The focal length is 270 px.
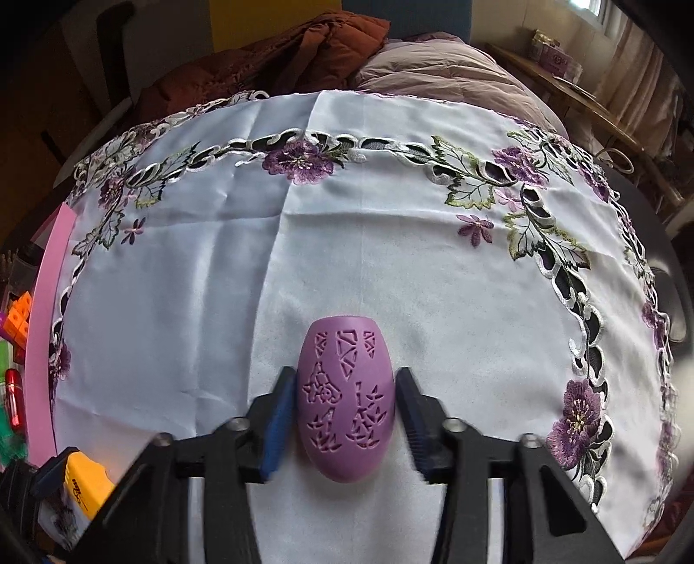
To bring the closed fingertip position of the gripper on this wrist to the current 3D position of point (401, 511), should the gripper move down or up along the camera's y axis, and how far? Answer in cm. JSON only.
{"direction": "down", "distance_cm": 6.4}

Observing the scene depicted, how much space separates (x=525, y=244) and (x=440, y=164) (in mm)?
94

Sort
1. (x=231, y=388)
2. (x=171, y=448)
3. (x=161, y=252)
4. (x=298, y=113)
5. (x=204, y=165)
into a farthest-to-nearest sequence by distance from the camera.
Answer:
1. (x=298, y=113)
2. (x=204, y=165)
3. (x=161, y=252)
4. (x=231, y=388)
5. (x=171, y=448)

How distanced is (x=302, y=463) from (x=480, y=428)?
0.091 metres

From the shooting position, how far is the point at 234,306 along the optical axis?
142 mm

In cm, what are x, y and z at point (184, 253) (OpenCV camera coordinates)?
(-10.9, -3.4, 15.6)

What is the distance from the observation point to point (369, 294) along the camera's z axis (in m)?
0.145

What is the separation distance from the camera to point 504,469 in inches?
2.39

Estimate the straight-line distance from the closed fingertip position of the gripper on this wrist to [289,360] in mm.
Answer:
30

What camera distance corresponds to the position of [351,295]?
145 millimetres

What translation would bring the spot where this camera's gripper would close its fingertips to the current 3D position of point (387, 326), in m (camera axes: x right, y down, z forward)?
(0.021, -0.024, 0.009)

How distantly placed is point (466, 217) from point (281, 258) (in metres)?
0.128

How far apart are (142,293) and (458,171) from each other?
258mm

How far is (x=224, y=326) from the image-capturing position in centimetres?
13.7

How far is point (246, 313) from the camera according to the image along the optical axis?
140 mm

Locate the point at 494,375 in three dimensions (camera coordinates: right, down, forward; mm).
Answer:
(82, 39, 126)

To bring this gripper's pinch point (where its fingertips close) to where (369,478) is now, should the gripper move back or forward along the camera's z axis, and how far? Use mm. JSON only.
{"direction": "back", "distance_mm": 23}

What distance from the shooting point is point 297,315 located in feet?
0.459

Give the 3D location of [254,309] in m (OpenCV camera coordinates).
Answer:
(-0.050, 0.003, 0.141)

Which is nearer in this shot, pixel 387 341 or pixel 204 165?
pixel 387 341

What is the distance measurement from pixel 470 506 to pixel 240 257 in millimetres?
164

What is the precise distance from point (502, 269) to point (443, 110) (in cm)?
21.2

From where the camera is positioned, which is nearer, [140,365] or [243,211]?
[140,365]

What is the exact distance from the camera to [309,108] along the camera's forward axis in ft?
0.731

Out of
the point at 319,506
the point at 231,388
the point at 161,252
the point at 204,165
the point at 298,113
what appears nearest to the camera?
the point at 319,506

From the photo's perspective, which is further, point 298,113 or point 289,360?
point 298,113

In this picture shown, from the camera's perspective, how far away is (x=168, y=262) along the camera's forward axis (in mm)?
153
